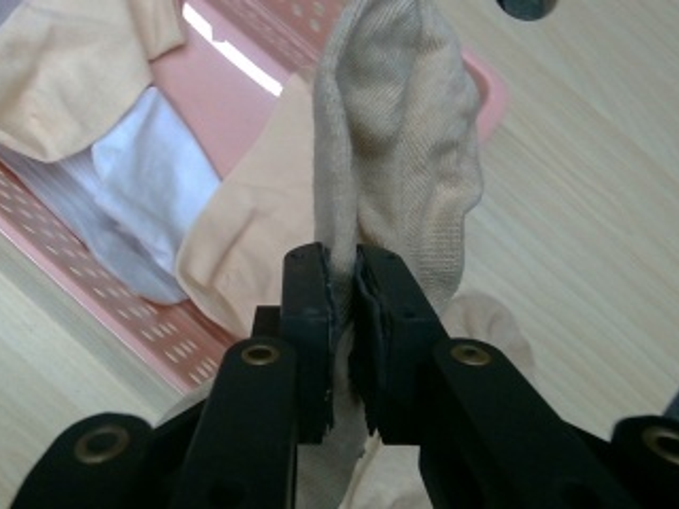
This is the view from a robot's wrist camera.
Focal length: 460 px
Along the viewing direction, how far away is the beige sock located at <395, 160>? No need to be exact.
It's 13 cm away.

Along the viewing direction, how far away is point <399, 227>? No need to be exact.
It's 14 cm away.

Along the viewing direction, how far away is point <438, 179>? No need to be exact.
It's 14 cm away.

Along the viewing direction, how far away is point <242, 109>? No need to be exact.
It's 29 cm away.

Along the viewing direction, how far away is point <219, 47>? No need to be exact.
It's 29 cm away.

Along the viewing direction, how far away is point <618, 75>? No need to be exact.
It's 34 cm away.

